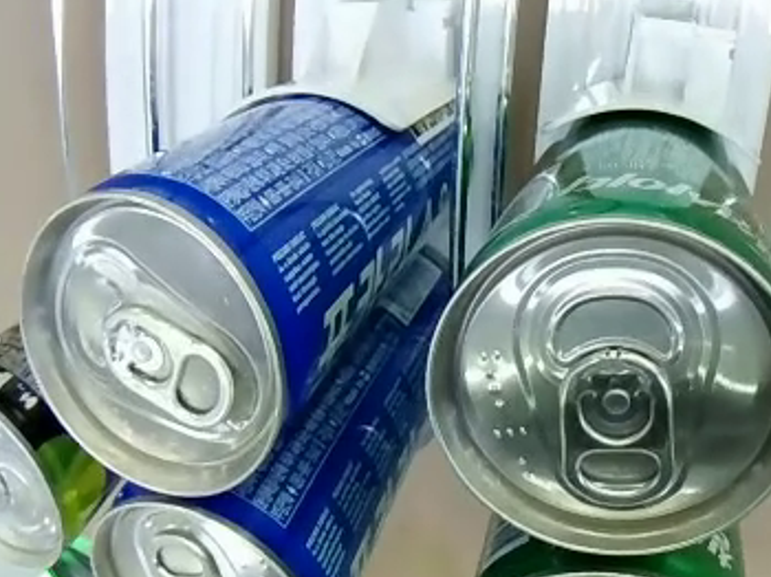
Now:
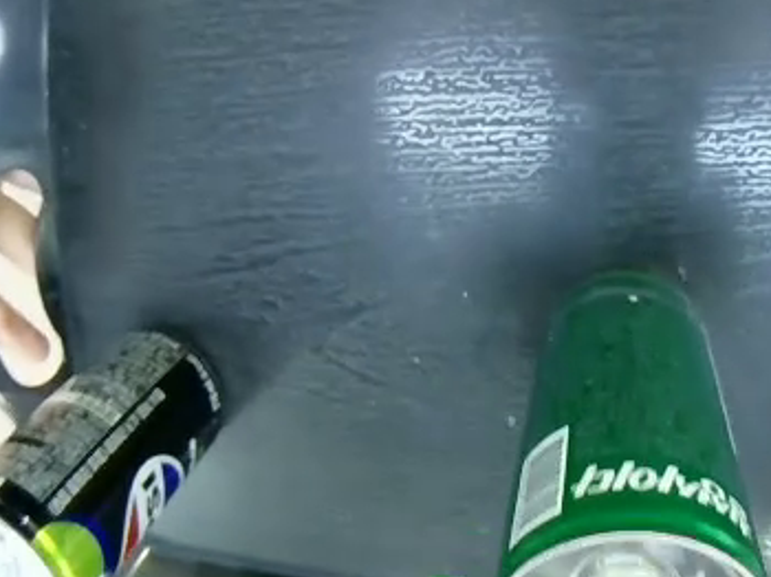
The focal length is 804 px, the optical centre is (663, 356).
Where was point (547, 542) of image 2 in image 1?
moved
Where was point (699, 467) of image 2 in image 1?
moved
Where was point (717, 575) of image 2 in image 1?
moved
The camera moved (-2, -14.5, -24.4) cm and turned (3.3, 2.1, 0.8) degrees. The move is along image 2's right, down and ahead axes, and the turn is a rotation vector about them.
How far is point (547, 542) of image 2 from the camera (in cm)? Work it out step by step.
Same point in image 1: it moved, so can't triangulate
Depth by eye ≈ 12.2 cm
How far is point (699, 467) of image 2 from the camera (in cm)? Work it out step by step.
Same point in image 1: it moved, so can't triangulate
Depth by eye ≈ 14.3 cm
